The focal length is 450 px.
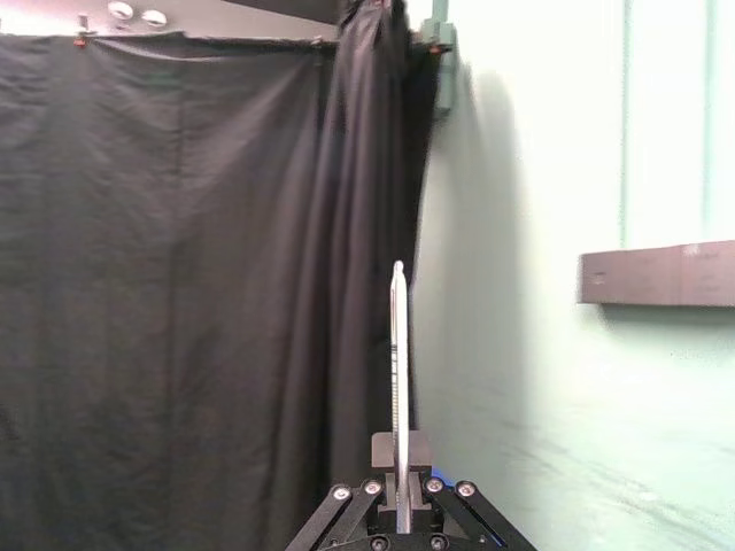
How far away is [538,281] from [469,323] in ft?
0.900

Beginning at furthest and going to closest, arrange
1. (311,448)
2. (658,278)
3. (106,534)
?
(106,534), (311,448), (658,278)

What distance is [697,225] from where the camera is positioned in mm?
621

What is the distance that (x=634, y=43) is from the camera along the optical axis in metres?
0.729

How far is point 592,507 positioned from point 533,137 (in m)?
0.718

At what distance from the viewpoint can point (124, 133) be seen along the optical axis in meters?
1.228

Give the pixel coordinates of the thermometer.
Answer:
[399, 367]

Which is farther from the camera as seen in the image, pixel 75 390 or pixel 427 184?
pixel 427 184

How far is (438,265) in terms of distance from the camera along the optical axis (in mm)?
1329

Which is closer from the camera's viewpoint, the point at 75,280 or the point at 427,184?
the point at 75,280

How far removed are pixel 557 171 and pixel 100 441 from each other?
50.91 inches

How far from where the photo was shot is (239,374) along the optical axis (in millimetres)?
1185

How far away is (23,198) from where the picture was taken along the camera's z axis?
3.988ft

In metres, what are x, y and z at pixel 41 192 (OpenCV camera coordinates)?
(-0.897, -0.246, 1.217)

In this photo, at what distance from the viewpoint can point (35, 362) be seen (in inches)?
46.94

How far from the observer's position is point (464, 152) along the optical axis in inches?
47.84

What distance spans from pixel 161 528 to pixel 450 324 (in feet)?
3.067

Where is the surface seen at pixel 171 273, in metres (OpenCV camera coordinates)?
(-0.536, -0.024, 1.207)
